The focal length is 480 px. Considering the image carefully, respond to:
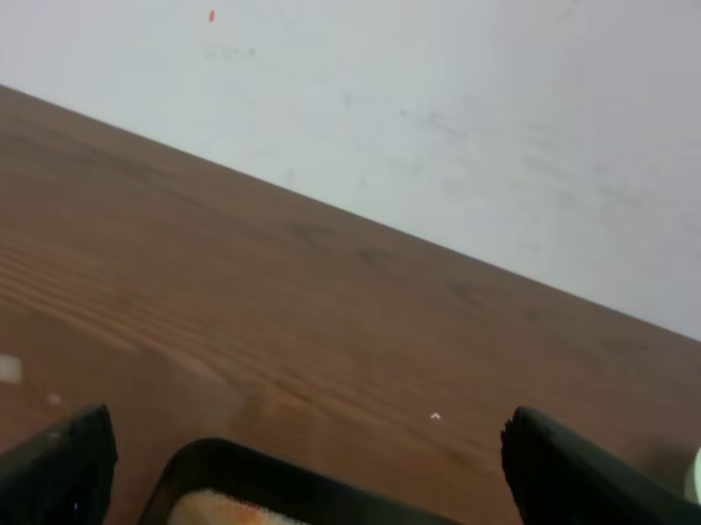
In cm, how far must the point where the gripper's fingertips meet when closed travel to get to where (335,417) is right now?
23.8

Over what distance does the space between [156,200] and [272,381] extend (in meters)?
0.246

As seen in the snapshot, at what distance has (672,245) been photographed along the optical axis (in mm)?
611

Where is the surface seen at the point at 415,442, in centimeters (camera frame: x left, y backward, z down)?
(-4.4, -33.1, 12.5)

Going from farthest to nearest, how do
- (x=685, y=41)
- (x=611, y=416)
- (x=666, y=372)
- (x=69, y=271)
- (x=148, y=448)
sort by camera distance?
(x=666, y=372), (x=685, y=41), (x=611, y=416), (x=69, y=271), (x=148, y=448)

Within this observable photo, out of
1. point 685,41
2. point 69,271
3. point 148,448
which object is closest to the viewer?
point 148,448

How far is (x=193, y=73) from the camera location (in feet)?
1.729

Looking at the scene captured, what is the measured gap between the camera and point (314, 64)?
52.0 cm

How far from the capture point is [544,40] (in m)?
0.503

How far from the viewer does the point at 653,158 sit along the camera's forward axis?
0.559 m

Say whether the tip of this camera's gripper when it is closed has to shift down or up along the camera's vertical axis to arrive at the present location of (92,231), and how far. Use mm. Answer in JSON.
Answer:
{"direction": "up", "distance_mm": 61}

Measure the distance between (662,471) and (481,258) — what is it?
29.7cm

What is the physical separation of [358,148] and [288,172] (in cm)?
9.1

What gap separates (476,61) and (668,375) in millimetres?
408

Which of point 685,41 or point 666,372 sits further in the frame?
point 666,372

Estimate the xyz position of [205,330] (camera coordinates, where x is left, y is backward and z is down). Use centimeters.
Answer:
(10.7, -34.1, 5.0)

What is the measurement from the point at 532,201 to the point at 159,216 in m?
0.428

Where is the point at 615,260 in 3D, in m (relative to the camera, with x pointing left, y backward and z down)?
(-0.331, -0.623, -0.003)

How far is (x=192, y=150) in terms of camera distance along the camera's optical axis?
57.2 cm

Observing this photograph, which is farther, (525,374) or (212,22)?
(212,22)

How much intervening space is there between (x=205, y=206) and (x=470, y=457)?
1.131 ft

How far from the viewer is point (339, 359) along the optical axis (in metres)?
0.372

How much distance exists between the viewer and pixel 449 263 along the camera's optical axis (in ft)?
1.950

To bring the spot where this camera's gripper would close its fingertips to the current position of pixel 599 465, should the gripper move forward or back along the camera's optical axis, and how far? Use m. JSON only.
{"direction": "back", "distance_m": 0.023}

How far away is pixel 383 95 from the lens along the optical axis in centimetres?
53.5

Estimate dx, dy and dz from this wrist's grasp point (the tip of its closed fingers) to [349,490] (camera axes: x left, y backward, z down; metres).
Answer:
(-0.008, -0.160, 0.089)

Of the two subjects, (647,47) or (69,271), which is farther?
(647,47)
